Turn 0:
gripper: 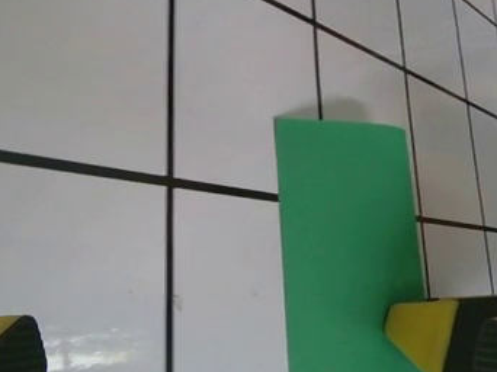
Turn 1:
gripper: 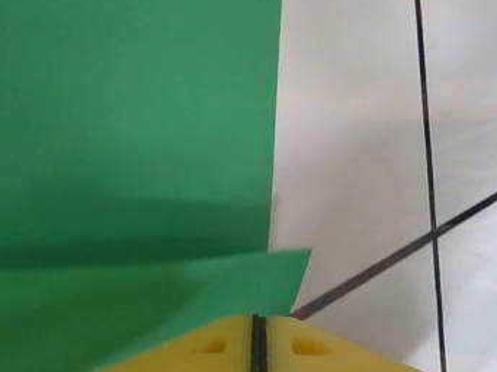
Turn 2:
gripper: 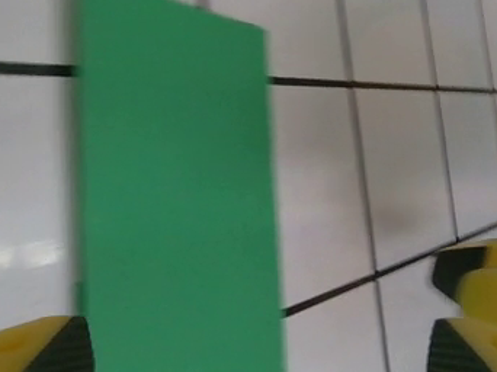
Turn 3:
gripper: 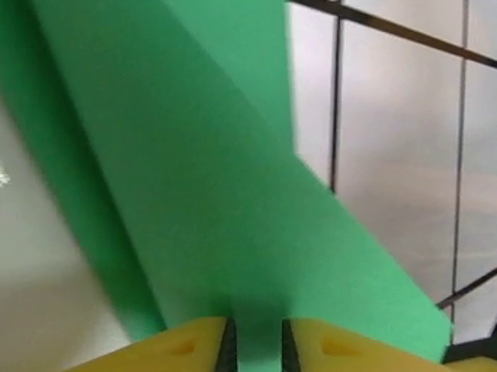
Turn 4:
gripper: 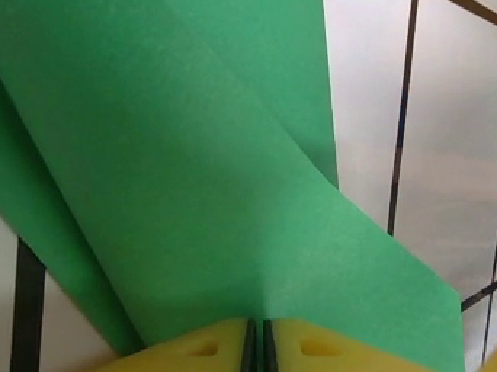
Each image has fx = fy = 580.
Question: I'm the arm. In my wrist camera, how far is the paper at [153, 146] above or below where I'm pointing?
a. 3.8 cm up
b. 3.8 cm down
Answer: a

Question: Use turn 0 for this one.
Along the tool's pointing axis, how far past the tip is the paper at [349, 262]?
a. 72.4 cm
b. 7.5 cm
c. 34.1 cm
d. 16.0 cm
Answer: d

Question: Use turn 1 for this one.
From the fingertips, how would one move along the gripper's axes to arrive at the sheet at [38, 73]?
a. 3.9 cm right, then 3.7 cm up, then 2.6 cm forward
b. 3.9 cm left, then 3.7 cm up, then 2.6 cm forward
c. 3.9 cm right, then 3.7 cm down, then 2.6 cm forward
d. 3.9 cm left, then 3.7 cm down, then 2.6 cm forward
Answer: b

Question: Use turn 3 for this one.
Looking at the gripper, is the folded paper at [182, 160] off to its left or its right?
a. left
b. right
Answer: a

